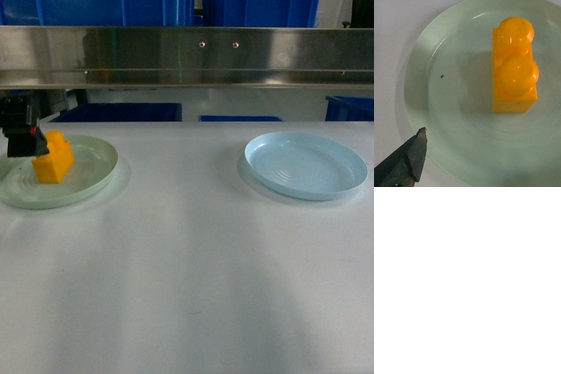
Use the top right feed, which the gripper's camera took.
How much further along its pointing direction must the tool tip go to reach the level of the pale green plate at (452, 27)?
Estimated 14.2 cm.
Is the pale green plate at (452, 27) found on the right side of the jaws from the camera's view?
no
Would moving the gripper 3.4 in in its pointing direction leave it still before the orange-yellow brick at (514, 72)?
no
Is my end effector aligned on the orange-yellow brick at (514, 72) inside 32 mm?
yes
